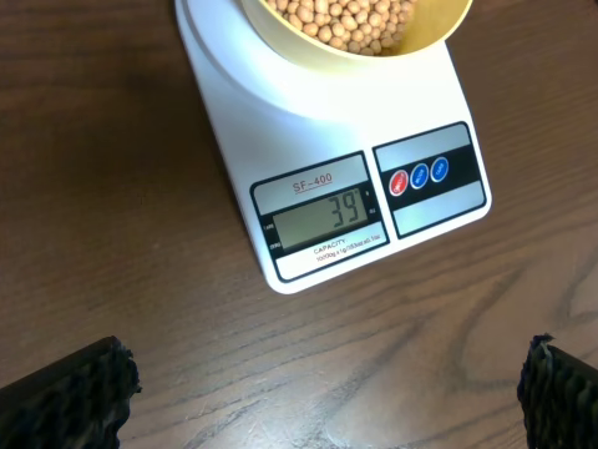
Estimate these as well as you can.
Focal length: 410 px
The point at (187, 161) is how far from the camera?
227 mm.

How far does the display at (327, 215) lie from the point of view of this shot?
221 mm.

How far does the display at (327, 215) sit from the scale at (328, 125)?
49 mm.

